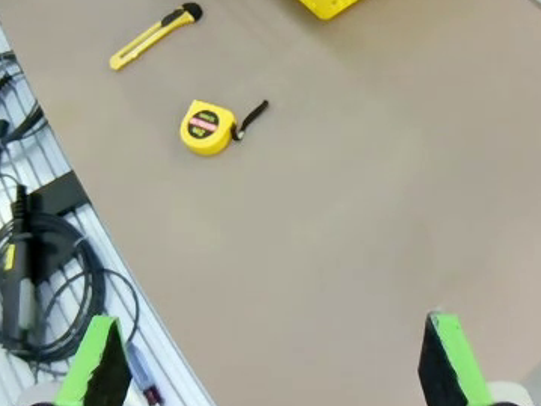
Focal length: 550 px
What's the z-distance of the spot at x=270, y=61 from the camera?
Answer:
That's 66.1cm.
Estimate, in the real 3D scene, the distance from the spot at x=252, y=58 to the spot at x=479, y=157.
Answer:
About 30.2cm apart.
between the spot at x=252, y=58 and the spot at x=228, y=328 which is further from camera
Answer:
the spot at x=252, y=58
Distance from the spot at x=30, y=17 to the spot at x=267, y=225?
Answer:
Estimated: 53.4cm.
